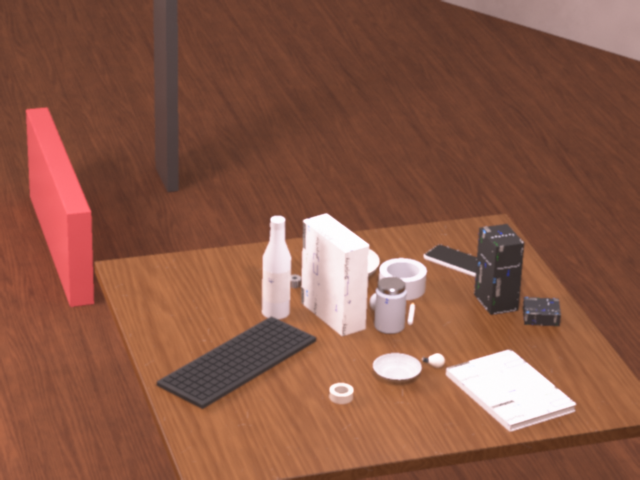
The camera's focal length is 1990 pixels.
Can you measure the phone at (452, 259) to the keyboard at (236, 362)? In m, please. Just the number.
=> 0.68
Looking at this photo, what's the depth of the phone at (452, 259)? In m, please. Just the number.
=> 4.60
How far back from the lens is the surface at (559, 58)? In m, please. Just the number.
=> 7.39
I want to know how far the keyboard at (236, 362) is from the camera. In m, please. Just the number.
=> 4.17
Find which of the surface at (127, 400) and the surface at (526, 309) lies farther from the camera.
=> surface at (127, 400)
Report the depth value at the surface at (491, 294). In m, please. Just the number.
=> 4.38
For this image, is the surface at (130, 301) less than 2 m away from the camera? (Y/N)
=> N.
